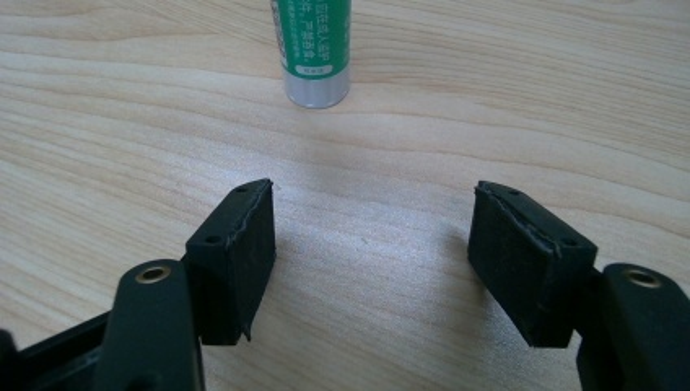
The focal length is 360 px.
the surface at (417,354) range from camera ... 9.3 centimeters.
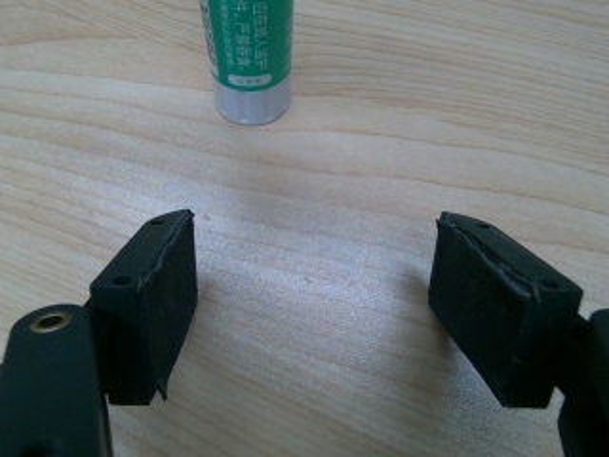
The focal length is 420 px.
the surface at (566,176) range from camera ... 13.0 centimeters.
